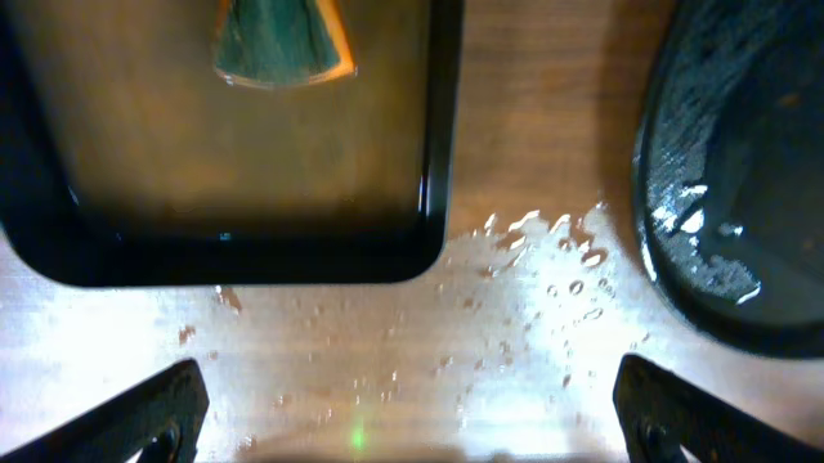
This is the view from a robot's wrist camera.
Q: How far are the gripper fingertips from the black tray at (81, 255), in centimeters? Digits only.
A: 18.9
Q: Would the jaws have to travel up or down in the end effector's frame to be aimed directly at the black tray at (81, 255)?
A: down
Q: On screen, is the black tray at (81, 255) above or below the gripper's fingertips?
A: above
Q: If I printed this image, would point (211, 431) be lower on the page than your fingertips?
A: yes
